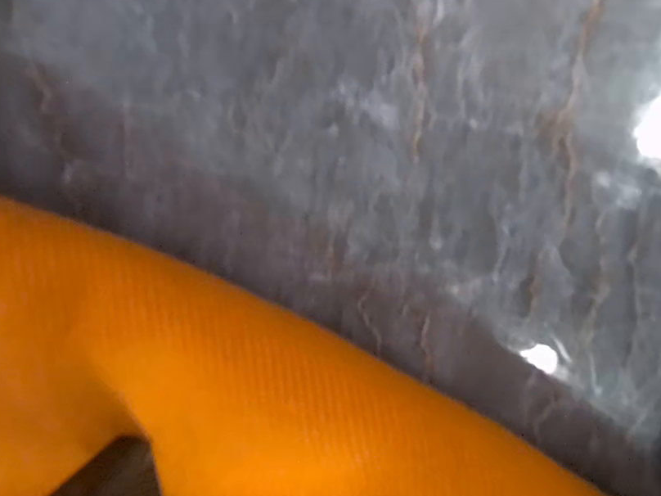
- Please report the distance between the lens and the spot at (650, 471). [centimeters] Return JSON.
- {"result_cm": 9.7}
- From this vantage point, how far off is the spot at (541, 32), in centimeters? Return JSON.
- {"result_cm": 7.1}
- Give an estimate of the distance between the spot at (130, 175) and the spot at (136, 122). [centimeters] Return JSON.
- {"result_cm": 0.9}
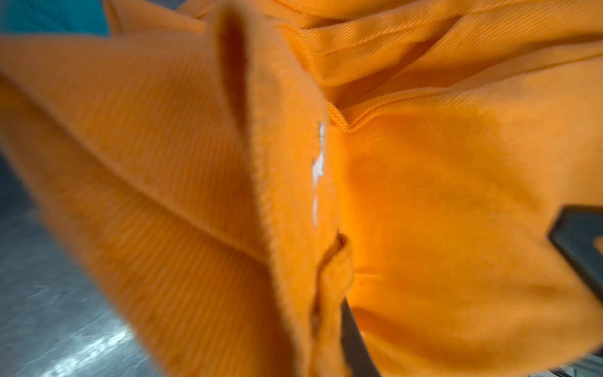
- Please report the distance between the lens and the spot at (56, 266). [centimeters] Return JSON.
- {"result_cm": 15.9}
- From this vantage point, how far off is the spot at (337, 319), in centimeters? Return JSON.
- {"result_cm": 6.5}
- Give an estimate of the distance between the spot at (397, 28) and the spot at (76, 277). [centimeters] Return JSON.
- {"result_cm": 27.9}
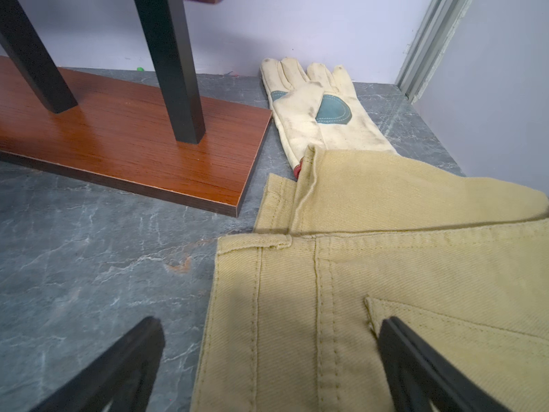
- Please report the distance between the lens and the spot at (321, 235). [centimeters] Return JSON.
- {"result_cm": 18.2}
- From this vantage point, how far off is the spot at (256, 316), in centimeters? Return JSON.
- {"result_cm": 15.2}
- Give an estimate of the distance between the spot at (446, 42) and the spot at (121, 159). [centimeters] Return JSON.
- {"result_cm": 50.4}
